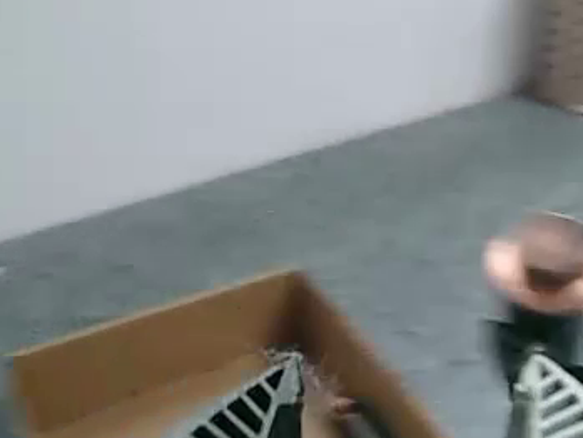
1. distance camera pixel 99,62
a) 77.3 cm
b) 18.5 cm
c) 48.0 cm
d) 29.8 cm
c) 48.0 cm
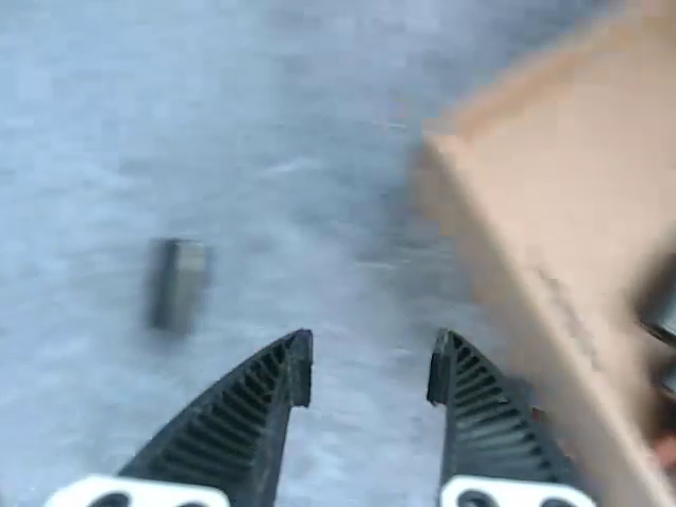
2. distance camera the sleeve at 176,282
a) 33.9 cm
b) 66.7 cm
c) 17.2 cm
c) 17.2 cm
